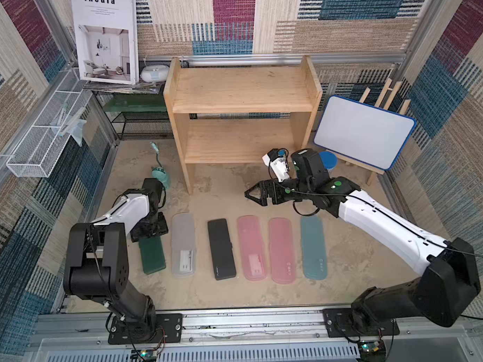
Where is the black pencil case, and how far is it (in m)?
(222, 255), 0.864 m
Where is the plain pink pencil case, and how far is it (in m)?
(281, 242), 0.910 m
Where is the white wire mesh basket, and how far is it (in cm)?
(36, 156), 71.5 cm
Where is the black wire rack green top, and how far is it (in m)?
(134, 117), 1.171 m
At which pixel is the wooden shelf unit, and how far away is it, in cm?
(217, 114), 119.3 cm
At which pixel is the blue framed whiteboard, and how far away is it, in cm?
(344, 123), 95.0 cm
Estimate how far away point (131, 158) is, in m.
1.154
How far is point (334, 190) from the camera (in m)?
0.581
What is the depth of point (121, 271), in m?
0.478
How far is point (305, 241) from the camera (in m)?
0.907
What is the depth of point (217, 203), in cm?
102.6
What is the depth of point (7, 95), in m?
0.680
